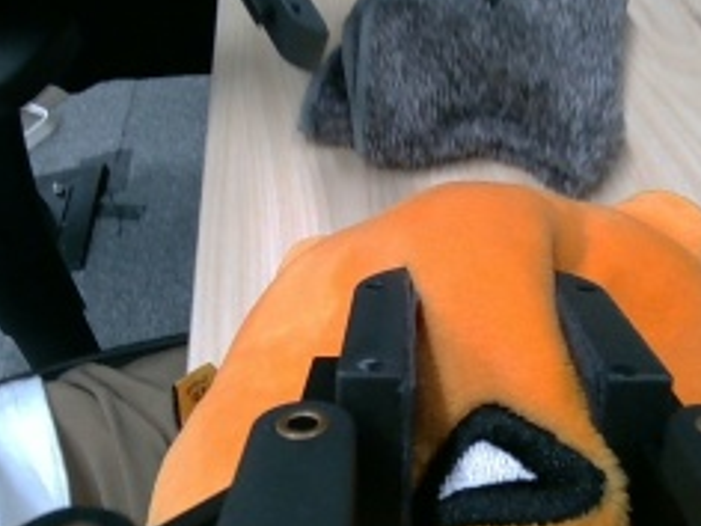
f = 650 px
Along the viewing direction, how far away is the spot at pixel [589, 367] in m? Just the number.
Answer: 0.074
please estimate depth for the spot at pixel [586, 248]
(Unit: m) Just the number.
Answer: 0.118
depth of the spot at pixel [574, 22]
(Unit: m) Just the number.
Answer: 0.295
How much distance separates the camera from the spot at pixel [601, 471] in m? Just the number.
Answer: 0.068
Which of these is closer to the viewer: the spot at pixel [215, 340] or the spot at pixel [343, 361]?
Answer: spot at pixel [343, 361]
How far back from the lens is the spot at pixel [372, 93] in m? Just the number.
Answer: 0.280
